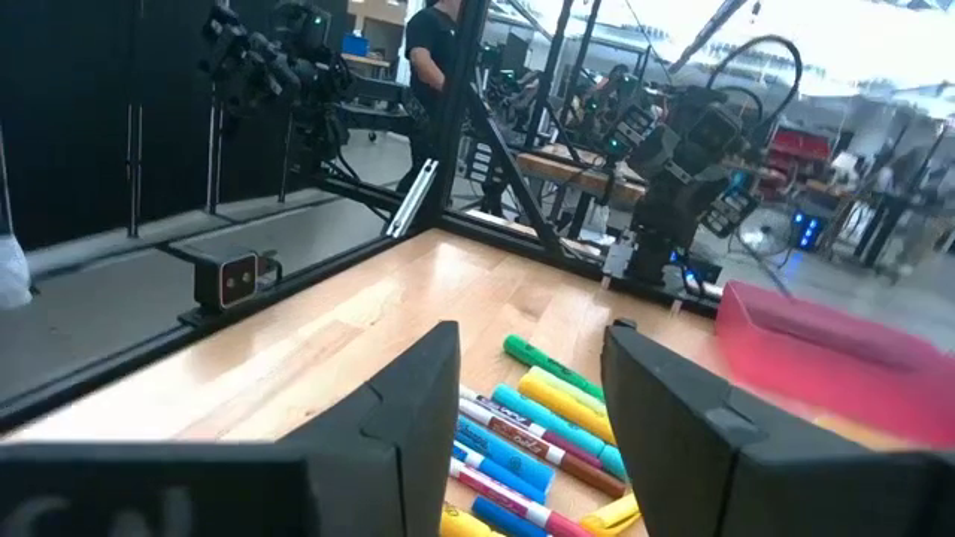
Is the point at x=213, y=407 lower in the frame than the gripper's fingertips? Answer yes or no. yes
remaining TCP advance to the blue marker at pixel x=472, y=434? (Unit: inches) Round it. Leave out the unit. 8
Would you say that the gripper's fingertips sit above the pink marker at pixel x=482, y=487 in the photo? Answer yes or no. yes
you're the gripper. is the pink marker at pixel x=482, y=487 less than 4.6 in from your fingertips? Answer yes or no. no
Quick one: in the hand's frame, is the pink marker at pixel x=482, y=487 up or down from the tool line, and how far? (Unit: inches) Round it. down: 7
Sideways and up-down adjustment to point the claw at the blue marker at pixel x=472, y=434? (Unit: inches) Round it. left: 1, down: 7
